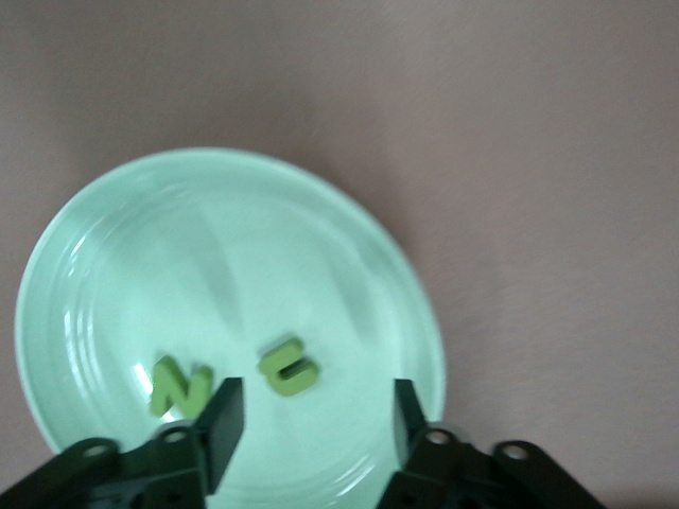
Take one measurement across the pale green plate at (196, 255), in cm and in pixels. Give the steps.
Actual span ≈ 19.0 cm
Edge pixels: (32, 255), (441, 406)
Apparent span = √((441 − 32)² + (406 − 255)²) = 436 px
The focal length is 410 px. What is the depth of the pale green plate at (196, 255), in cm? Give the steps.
Depth = focal length × actual span / apparent span = 410 × 19.0 / 436 = 17.9 cm
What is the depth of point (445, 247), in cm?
18.6
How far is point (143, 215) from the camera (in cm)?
18.6
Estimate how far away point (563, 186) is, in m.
0.175
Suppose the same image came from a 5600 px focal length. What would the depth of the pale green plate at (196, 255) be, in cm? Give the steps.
Depth = focal length × actual span / apparent span = 5600 × 19.0 / 436 = 244.0 cm
